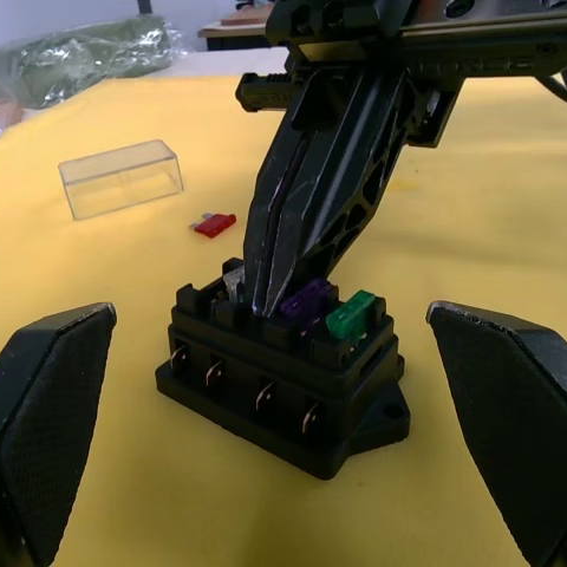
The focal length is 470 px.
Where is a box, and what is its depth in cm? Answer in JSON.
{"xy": [284, 366], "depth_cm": 12.5}
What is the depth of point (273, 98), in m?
0.171
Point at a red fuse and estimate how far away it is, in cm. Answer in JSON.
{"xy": [213, 223], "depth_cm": 23.7}
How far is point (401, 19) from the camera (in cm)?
11.6
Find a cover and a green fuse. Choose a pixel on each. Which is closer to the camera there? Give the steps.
Cover: pixel (121, 177), depth ≈ 29.0 cm
Green fuse: pixel (351, 315), depth ≈ 12.1 cm
Comparison: 12.1 < 29.0
Answer: green fuse
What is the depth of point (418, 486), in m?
0.114
